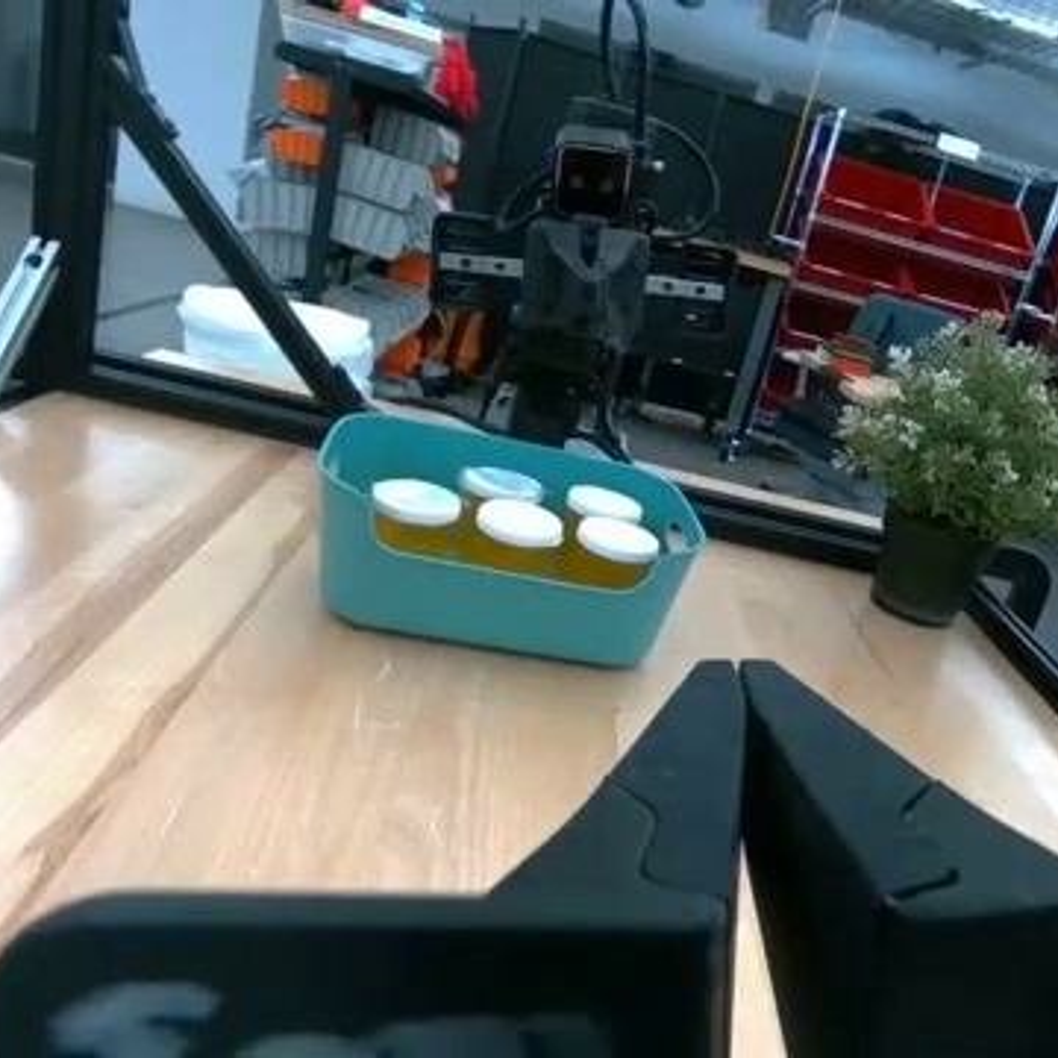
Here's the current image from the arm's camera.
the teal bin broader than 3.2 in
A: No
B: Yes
B

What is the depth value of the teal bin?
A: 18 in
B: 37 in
A

